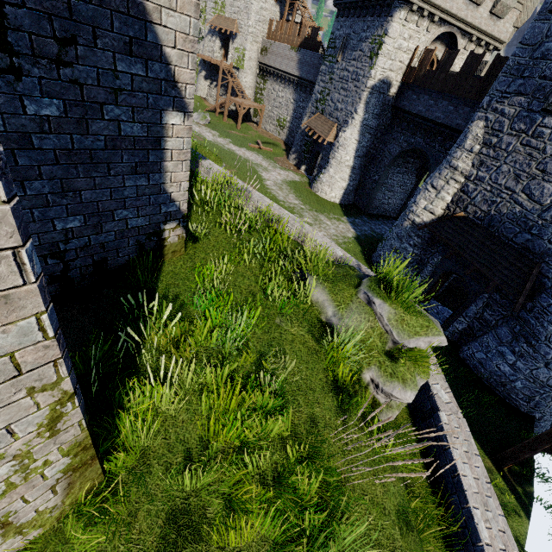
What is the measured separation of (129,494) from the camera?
8.67 ft

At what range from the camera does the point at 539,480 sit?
9.05 m

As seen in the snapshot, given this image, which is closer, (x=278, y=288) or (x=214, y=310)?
(x=214, y=310)

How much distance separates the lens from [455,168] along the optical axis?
47.0 feet

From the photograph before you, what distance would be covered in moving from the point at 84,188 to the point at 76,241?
862 mm

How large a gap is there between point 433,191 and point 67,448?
58.5 ft

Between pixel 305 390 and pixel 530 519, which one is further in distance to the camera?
pixel 530 519

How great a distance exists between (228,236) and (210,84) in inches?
1869

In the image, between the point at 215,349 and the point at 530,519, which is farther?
the point at 530,519

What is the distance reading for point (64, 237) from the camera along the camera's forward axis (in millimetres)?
4090

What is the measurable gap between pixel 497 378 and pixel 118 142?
1512 cm

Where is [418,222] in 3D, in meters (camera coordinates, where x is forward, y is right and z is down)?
(16.02, 8.28, -3.13)

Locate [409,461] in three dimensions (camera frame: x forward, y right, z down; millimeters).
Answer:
(3012, 1454, 2019)

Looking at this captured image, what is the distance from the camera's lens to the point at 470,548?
3588 millimetres

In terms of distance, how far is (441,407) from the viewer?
489 centimetres

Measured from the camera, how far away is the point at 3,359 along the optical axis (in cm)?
129

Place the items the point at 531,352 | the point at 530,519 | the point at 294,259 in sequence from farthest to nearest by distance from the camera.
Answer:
1. the point at 531,352
2. the point at 530,519
3. the point at 294,259

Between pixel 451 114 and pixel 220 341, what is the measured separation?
2136 centimetres

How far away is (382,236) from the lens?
22.7 metres

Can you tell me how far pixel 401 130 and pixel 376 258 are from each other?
38.1 feet

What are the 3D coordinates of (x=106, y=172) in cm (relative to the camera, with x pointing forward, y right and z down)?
(399, -245, -149)

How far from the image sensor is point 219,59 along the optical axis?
41375 mm

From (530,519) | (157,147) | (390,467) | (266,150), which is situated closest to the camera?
(390,467)
